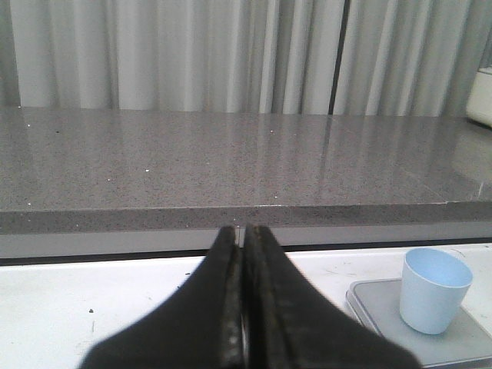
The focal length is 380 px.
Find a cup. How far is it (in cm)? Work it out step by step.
Location: (444, 284)
Edges: (411, 326), (446, 253)
Size in the image = sqrt((446 - 411)**2 + (326 - 253)**2) = 81 px
True size ~ 10.1 cm
Distance = focal length * true size / size in the image = 380 * 10.1 / 81 = 47.4 cm
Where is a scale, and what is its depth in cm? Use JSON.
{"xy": [463, 346], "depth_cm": 45.3}
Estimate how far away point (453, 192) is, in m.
0.721
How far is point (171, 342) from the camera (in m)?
0.060
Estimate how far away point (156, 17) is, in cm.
108.2
